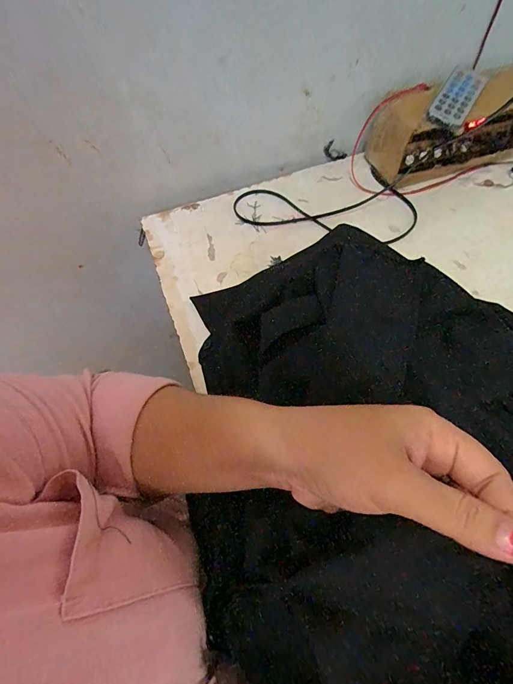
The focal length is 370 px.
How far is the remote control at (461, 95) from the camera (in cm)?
40.4
